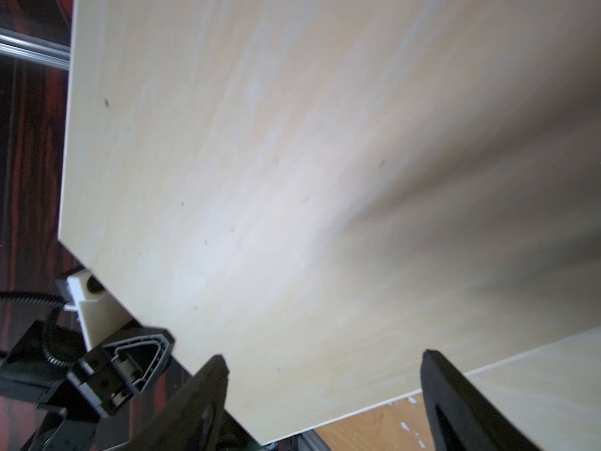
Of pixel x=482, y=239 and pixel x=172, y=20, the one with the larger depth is pixel x=172, y=20.
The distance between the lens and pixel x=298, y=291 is 16.7 centimetres.
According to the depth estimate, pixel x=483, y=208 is 10.4 centimetres from the camera.
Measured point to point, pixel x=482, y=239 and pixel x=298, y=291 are 10.7 centimetres apart.
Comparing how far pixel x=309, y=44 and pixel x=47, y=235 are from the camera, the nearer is pixel x=309, y=44.
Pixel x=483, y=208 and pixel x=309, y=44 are 10.2 centimetres apart.
